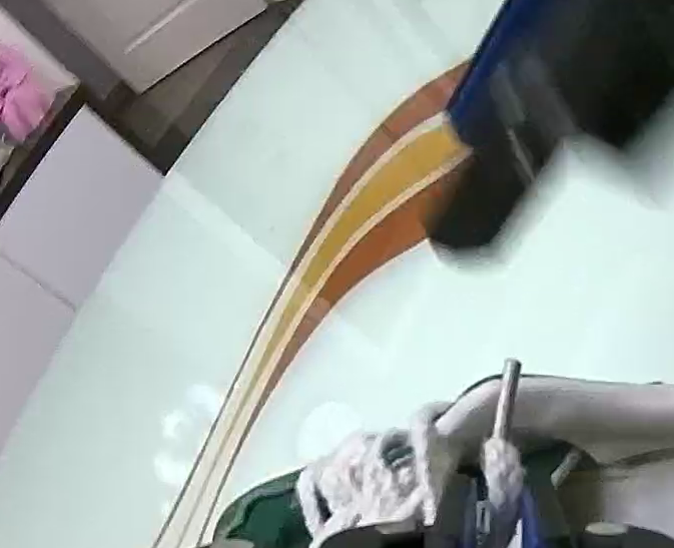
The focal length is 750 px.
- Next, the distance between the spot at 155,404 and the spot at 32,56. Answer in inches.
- That's roughly 62.3 in.
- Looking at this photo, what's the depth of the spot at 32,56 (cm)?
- Approximately 172.5 cm.
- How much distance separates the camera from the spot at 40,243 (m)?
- 1.575 m or so.
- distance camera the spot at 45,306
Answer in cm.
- It's about 160.9 cm away.
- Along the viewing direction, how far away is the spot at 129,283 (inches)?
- It's roughly 22.7 in from the lens.
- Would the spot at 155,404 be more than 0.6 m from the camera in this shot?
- No
